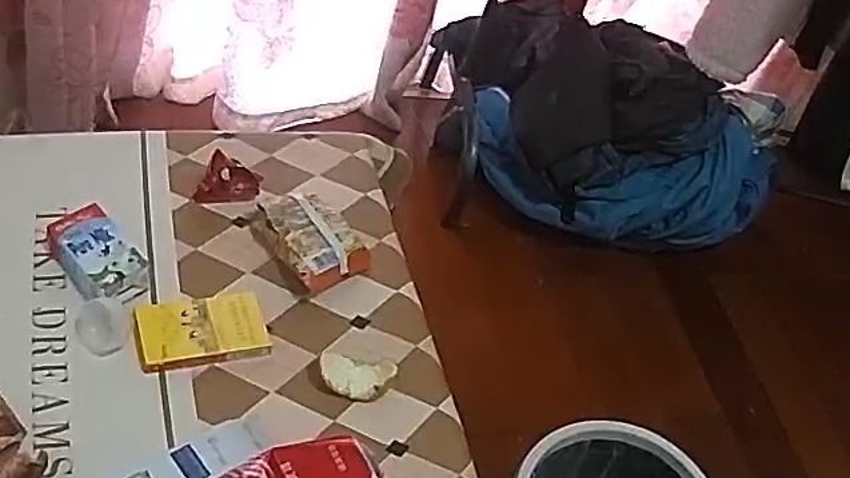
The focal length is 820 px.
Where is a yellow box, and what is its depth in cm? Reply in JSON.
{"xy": [199, 331], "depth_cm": 61.2}
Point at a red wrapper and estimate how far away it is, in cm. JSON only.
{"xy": [226, 178], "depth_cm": 71.4}
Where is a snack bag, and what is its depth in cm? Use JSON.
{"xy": [312, 238], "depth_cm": 68.0}
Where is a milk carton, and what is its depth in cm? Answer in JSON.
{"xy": [96, 251], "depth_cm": 60.6}
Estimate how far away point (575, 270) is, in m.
1.471
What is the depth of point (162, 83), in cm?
143.1
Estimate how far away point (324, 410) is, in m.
0.613
